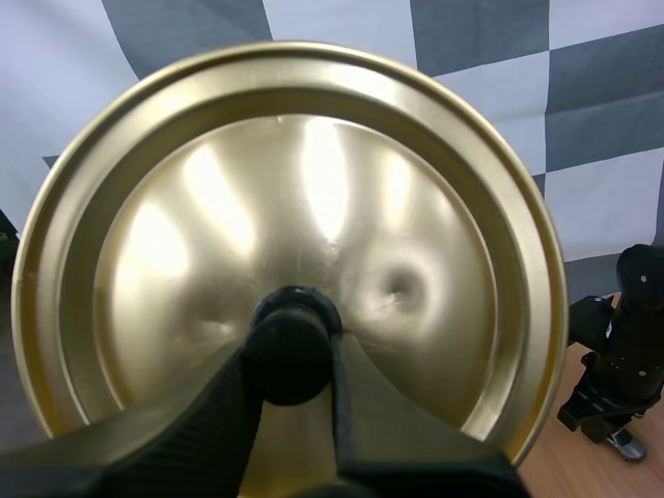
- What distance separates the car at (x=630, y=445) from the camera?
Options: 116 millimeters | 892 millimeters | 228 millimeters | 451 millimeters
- 451 millimeters
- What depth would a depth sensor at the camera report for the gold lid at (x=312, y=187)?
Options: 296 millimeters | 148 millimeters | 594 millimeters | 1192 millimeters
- 148 millimeters
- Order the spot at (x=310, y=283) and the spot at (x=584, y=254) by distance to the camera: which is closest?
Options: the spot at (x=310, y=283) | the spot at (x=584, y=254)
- the spot at (x=310, y=283)
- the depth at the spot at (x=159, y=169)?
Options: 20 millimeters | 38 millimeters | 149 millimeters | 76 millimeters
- 149 millimeters
